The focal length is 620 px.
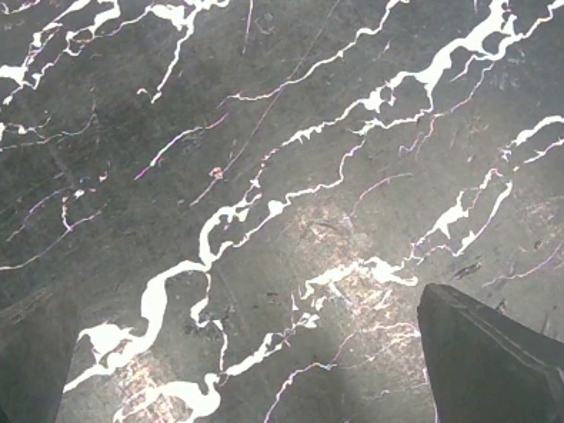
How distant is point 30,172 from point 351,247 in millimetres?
157

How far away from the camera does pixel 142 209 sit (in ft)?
0.95

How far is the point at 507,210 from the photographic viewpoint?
286mm

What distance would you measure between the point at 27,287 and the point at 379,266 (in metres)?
0.16

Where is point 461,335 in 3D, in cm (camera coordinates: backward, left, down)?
(-12.0, -3.5, 2.4)

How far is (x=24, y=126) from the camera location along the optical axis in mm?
299

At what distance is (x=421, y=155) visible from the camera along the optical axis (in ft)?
0.96

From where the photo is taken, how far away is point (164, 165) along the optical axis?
293mm

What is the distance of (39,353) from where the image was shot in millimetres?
121

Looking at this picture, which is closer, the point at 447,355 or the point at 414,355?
the point at 447,355

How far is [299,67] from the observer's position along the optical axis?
0.30 m

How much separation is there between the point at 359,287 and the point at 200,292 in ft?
0.23

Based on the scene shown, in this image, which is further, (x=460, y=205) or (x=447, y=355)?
(x=460, y=205)

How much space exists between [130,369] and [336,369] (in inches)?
3.60

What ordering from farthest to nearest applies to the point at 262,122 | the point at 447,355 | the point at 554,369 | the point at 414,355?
the point at 262,122
the point at 414,355
the point at 447,355
the point at 554,369

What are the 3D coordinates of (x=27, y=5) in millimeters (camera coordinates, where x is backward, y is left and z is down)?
(-313, 131, -106)

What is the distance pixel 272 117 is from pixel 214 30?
0.179ft

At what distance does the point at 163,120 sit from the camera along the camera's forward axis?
298 millimetres

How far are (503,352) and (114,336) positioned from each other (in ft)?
0.69

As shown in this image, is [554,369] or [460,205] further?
[460,205]

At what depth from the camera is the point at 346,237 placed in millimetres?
284

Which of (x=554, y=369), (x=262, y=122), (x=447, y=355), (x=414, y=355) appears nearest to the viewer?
(x=554, y=369)

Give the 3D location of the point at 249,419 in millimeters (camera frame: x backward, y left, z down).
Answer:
(-268, 14, 90)
